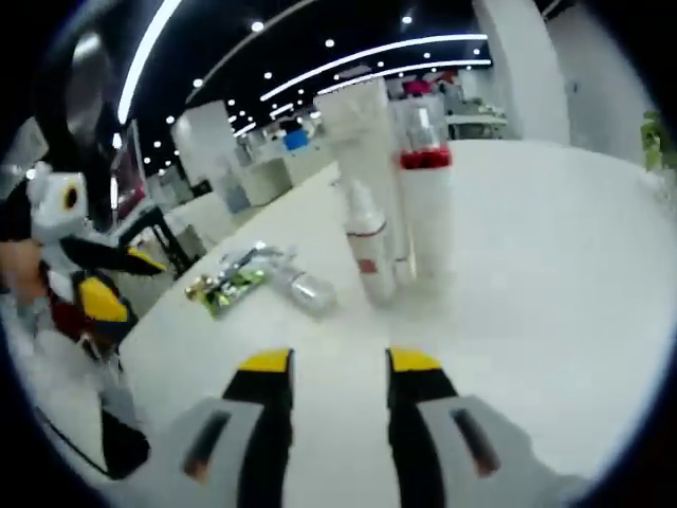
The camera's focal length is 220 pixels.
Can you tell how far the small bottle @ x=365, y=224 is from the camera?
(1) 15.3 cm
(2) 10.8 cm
1

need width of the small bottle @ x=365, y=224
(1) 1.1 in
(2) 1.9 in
1

